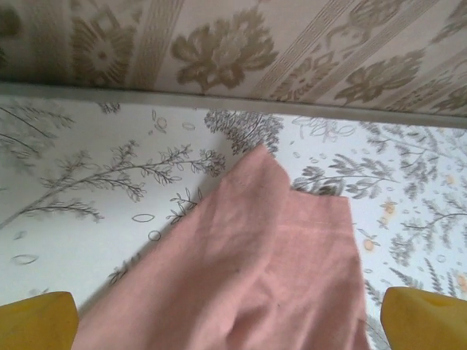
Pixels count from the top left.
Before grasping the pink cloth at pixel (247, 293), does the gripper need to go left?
nope

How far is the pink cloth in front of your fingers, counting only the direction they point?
2.6 inches

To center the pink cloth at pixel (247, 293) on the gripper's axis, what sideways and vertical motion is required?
0.5 inches to the right; 2.3 inches down

